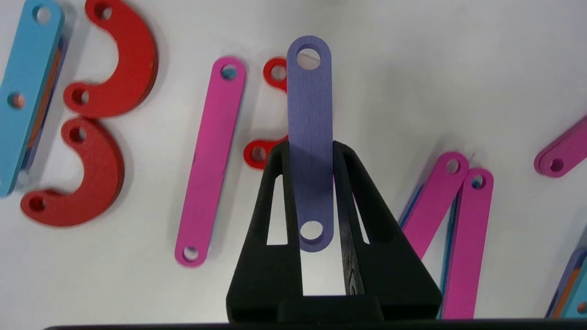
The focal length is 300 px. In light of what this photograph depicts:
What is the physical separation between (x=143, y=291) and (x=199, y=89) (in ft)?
0.451

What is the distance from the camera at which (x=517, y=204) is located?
0.200 meters

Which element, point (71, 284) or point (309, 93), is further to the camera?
point (71, 284)

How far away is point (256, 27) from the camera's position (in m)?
0.179

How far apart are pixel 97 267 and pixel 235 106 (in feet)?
0.456

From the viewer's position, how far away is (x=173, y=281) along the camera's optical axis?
19.5 centimetres

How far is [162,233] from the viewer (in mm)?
191

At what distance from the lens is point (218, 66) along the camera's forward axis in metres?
0.170

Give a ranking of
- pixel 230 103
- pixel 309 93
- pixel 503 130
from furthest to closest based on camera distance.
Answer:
pixel 503 130 → pixel 230 103 → pixel 309 93

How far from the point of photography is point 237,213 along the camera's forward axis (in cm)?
19.2

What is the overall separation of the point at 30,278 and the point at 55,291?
0.017 meters

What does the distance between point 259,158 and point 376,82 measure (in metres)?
0.088

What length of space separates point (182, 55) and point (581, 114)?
10.28 inches

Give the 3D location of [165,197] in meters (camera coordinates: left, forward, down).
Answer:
(0.080, 0.188, 0.022)

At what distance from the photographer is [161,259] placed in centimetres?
19.3

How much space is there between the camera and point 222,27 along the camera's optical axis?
0.178 m

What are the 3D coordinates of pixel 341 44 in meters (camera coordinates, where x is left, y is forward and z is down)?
(-0.032, 0.182, -0.073)

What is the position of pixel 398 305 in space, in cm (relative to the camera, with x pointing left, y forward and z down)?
(-2.4, 6.4, 3.1)

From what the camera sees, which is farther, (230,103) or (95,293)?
(95,293)

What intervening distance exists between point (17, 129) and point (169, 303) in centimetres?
13.9

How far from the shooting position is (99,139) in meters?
0.175

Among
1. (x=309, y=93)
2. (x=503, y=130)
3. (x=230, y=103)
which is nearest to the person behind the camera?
(x=309, y=93)
